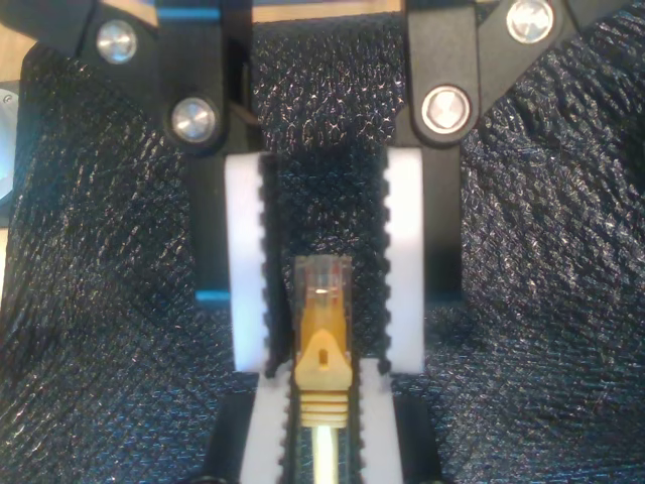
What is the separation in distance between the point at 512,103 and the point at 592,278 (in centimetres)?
13.3

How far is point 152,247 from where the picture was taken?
1.441 feet

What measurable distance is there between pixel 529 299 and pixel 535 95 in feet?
0.477

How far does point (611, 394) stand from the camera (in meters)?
0.386

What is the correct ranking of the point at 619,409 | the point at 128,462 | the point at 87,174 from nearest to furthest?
1. the point at 128,462
2. the point at 619,409
3. the point at 87,174

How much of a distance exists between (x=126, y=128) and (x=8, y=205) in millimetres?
109

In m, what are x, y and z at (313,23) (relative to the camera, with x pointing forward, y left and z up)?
(0.473, 0.012, 0.165)

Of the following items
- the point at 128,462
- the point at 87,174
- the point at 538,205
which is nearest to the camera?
the point at 128,462

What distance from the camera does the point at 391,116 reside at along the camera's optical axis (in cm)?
44.4

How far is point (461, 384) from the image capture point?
0.396 meters

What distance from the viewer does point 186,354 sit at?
1.371ft

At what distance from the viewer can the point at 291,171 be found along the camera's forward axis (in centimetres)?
44.2

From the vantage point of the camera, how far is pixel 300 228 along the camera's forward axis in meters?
0.431

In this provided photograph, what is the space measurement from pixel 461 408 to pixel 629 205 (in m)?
0.175

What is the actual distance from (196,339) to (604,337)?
0.267 m

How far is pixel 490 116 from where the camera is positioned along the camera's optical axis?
1.430 ft

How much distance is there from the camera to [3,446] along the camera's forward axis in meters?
0.415

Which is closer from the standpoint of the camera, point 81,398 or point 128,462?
point 128,462

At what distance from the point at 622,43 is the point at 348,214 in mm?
231

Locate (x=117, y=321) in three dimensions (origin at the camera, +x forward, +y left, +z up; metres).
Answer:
(0.430, 0.148, -0.057)

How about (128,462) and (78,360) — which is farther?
(78,360)

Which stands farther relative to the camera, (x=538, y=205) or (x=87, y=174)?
(x=87, y=174)

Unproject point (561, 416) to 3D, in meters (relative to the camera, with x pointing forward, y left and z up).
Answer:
(0.386, -0.144, -0.111)
